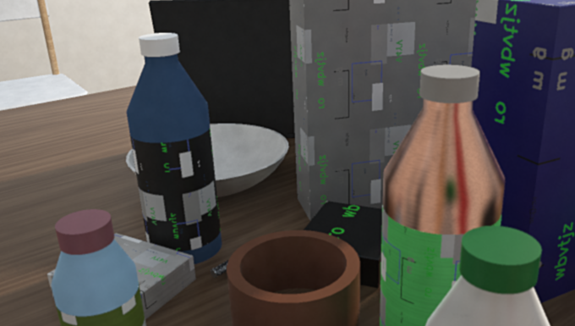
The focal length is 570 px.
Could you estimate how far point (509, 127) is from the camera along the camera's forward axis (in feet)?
1.267

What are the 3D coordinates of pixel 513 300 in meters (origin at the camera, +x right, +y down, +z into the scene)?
(0.087, 0.053, 0.215)

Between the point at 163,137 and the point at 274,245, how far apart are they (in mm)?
121

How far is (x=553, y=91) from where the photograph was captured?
35.2 centimetres

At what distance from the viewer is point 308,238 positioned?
1.440 ft

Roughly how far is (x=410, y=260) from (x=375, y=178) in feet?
0.825

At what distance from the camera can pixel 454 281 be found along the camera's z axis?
30.6cm

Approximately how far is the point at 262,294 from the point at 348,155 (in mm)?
208

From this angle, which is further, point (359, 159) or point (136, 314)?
point (359, 159)

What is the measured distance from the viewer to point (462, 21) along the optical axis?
0.519m

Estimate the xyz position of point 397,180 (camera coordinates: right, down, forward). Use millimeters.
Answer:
(60, 10, 305)

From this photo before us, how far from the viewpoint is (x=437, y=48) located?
0.523 m

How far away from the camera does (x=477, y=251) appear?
21.8 cm

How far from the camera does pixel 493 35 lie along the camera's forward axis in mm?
384

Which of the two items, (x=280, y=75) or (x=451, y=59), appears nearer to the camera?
(x=451, y=59)

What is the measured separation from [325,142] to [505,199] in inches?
7.17
